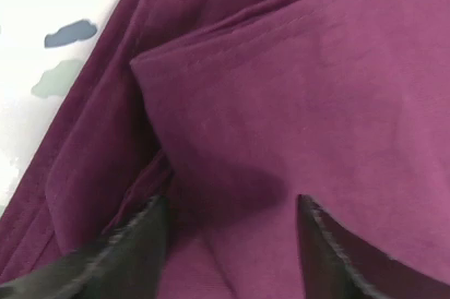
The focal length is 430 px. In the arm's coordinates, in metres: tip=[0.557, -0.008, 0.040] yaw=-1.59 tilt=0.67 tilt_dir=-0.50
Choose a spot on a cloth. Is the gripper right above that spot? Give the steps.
Cloth: at (359, 37)
Going straight down, the gripper lands at: (220, 183)
Error right in the picture ≈ 0.059 m
Error up in the picture ≈ 0.054 m
Picture right, in the arm's axes = (cos(yaw), sin(yaw)) = (cos(-1.59), sin(-1.59)) = (-0.019, -1.000)
Picture up, in the arm's axes = (-sin(yaw), cos(yaw)) = (1.000, -0.019)
Move = error right * picture right + error up * picture up = 0.059 * (-0.019, -1.000) + 0.054 * (1.000, -0.019) = (0.053, -0.060) m
Goal = tip + move = (0.557, -0.008) + (0.053, -0.060) = (0.610, -0.068) m
Length of the move = sqrt(0.053^2 + (-0.060)^2) = 0.080 m
Lined up (within 0.02 m)? 0.080 >= 0.02, so no
